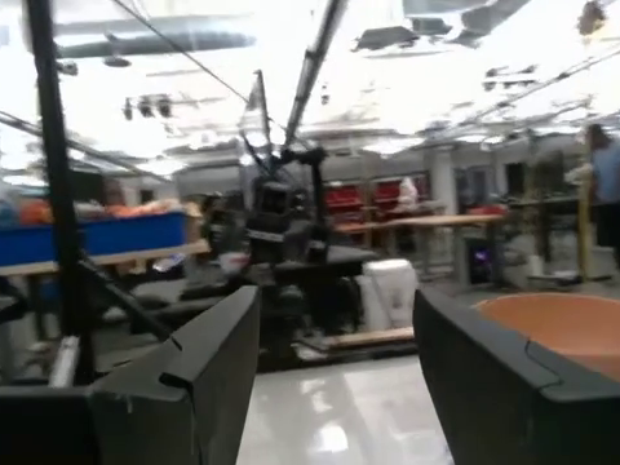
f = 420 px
The range from the camera to the spot at (256,53) is 4.0 metres.
The distance between the camera and the spot at (478,282) comes out to 4.3 metres.
Measured in 3D, the distance from the spot at (200,76) to the spot at (137,171) is 1.2 metres.
